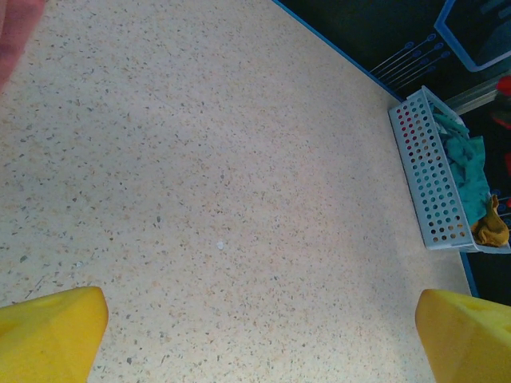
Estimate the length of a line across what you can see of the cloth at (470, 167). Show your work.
Real size ≈ 22.0 cm
Endpoints: (456, 122), (486, 214)
Size in pixels = √((486 − 456)² + (214 − 122)²) = 97 px
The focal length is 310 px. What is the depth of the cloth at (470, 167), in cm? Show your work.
Depth = focal length × real size / size in pixels = 310 × 22.0 / 97 = 70.3 cm
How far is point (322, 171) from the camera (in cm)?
44.2
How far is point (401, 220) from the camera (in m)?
0.55
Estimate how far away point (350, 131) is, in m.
0.54
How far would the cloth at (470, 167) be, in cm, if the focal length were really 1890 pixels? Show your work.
Depth = focal length × real size / size in pixels = 1890 × 22.0 / 97 = 428.7 cm
